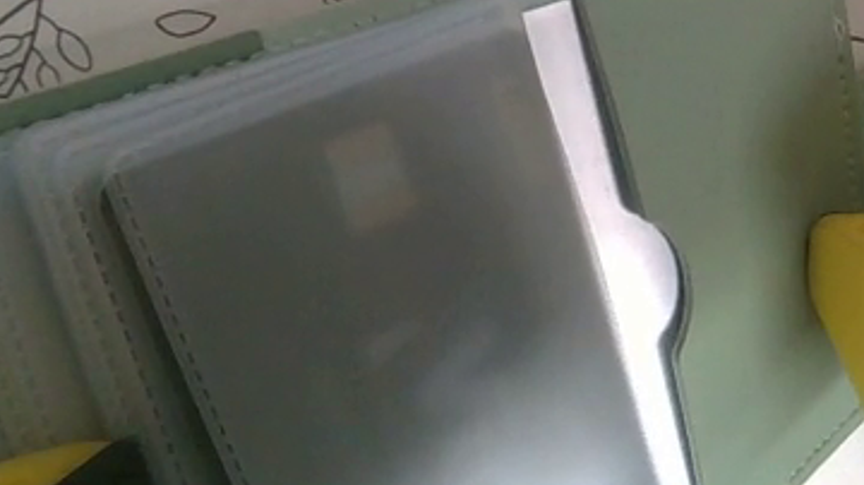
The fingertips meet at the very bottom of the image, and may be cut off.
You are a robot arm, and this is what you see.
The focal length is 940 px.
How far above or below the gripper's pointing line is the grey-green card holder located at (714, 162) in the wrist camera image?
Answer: Up: 0.4 centimeters.
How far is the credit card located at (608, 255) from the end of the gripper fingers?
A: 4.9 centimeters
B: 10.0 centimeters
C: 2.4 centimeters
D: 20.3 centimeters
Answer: A
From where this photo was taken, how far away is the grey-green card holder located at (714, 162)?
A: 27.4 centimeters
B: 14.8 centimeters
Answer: B
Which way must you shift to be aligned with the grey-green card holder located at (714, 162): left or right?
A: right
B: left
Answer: A
